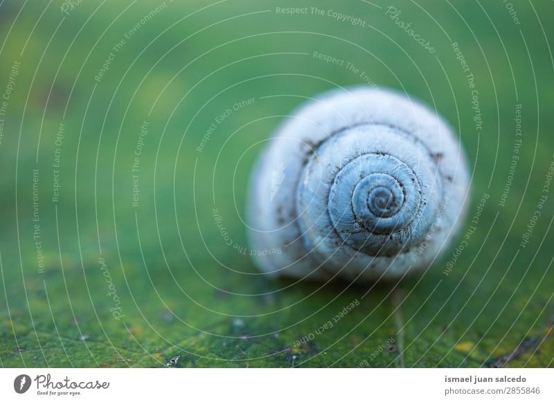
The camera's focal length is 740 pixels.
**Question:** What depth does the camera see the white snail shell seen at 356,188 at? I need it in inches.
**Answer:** about 1.8 in

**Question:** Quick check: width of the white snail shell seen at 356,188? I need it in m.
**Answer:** about 0.015 m

